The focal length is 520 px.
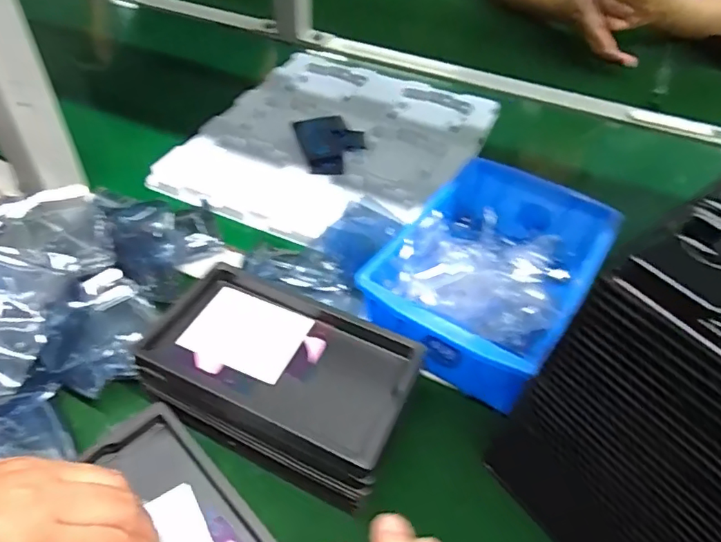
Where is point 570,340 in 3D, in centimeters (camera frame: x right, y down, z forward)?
(9.7, 3.2, 24.9)

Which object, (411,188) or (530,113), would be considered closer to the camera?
(411,188)

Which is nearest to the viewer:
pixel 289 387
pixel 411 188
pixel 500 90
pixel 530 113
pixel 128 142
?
pixel 289 387

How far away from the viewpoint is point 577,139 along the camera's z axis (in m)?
0.806

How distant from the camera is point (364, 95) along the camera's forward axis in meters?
0.663

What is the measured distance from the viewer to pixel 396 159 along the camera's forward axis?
57.8cm

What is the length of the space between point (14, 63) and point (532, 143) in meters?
0.696

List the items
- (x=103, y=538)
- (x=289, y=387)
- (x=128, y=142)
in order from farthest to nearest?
(x=128, y=142) → (x=289, y=387) → (x=103, y=538)

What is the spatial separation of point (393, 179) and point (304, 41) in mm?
356

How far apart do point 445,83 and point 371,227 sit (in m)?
0.344

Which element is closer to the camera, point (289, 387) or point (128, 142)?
point (289, 387)

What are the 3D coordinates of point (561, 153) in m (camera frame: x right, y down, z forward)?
(0.311, -0.183, 0.821)

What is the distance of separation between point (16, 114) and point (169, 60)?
44.6cm

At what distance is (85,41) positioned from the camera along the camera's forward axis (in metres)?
0.759

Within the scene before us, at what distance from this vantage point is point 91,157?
0.611 metres

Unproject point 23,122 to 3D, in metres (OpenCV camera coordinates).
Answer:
(-0.274, -0.121, 0.407)

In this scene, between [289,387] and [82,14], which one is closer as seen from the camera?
[289,387]

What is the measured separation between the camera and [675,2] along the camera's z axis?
730mm

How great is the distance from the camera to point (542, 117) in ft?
2.637

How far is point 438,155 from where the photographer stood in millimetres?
571

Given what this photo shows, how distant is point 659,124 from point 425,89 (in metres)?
0.295

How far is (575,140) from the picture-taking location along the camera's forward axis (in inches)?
31.81

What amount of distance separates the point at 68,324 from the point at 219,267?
115mm
